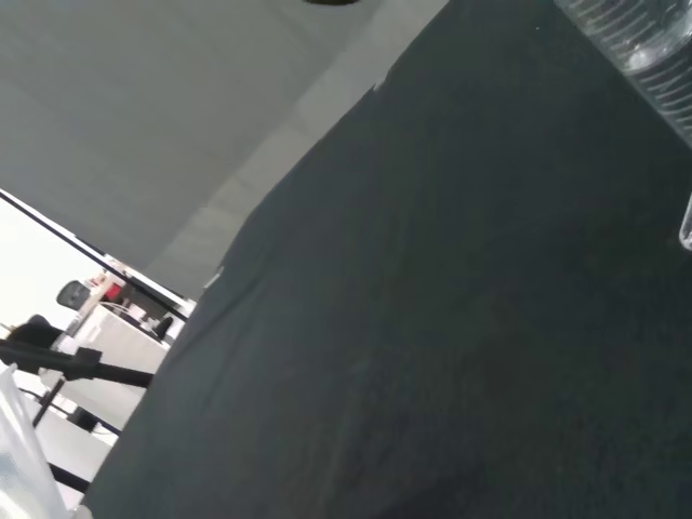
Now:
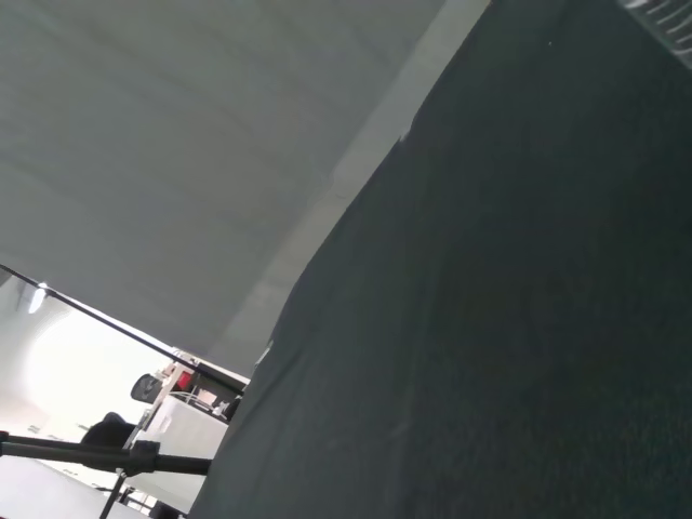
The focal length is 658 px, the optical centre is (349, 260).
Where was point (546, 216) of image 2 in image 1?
[516, 195]
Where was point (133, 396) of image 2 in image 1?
[59, 301]
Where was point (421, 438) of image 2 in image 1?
[379, 376]
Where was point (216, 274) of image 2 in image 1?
[164, 190]
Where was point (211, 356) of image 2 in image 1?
[149, 270]
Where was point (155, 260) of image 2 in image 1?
[101, 167]
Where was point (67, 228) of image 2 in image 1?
[11, 122]
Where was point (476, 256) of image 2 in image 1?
[445, 220]
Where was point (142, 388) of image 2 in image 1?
[68, 294]
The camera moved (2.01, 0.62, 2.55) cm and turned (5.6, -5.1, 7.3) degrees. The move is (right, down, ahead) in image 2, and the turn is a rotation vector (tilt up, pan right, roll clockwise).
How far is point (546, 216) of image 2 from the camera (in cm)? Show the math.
In image 1: (516, 195)
Lens distortion: small
Without the rotation = (516, 195) rotated by (-5.6, 5.1, -7.3) degrees = (573, 234)
Disparity in x = 573 - 546 = 27 px
Pixels from centre = 573 - 349 = 224 px
Depth = (focal length × move right - pixels from centre × move ahead) / disparity = (658 × 2.01 - 224 × 2.55) / 27 = (1322.58 - 571.2) / 27 = 751.38 / 27 = 27.8 cm
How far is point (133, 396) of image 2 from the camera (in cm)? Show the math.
In image 1: (59, 301)
Lens distortion: small
Without the rotation = (59, 301) rotated by (-5.6, 5.1, -7.3) degrees = (134, 396)
Disparity in x = 134 - 133 = 1 px, too small to triangulate
Estimated depth ≈ 748.6 cm
